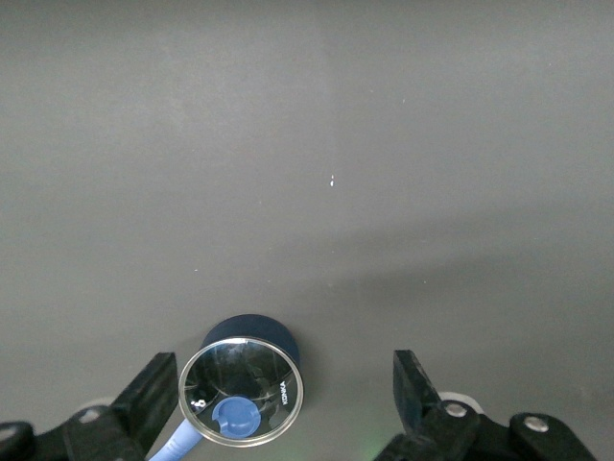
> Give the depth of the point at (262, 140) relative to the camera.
Approximately 52.0 centimetres.
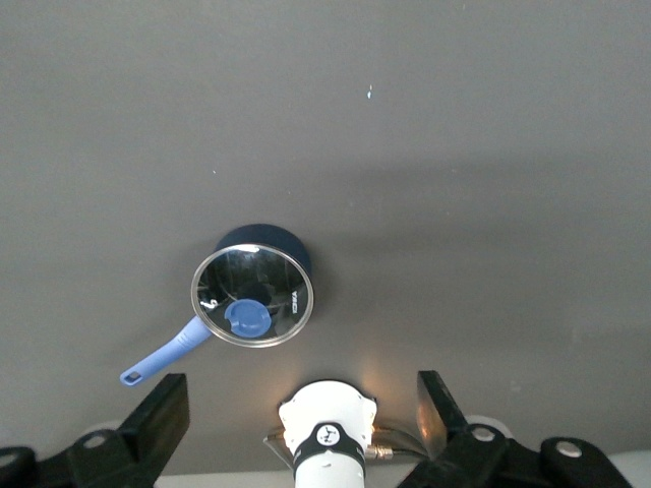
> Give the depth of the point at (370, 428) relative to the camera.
Approximately 73.5 centimetres.
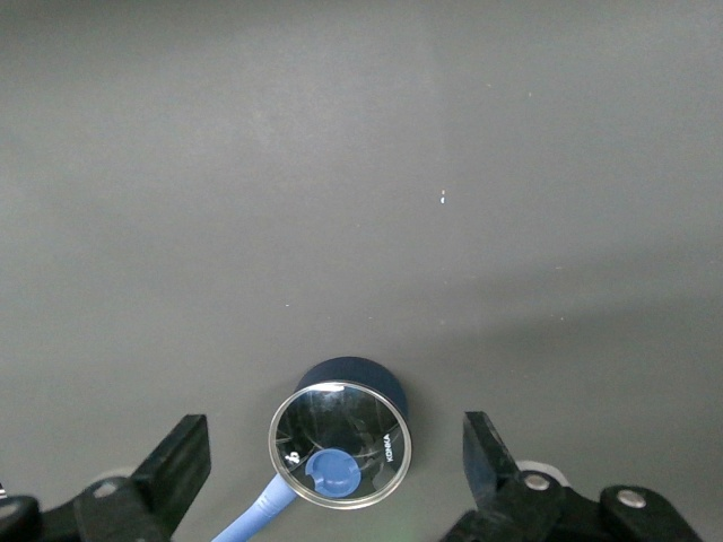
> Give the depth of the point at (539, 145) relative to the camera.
Approximately 50.1 centimetres.
